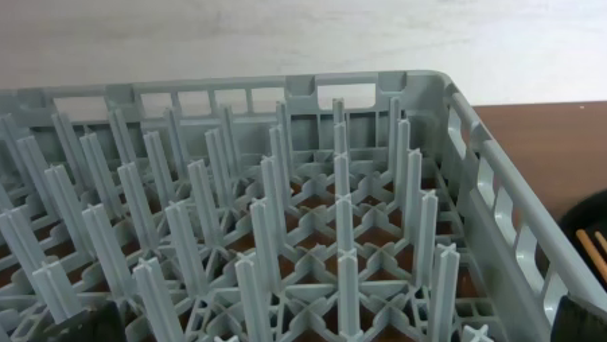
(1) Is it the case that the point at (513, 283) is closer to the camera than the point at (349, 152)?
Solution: Yes.
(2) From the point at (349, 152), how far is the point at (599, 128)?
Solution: 331 mm.
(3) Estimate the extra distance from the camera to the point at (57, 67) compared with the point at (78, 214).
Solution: 257 mm.
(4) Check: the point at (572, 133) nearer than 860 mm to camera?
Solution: Yes.
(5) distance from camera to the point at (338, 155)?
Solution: 379 mm.
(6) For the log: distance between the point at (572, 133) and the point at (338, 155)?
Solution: 334 mm.
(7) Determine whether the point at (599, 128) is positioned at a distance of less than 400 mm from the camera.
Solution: No.
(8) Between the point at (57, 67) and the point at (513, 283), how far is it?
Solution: 632 mm.
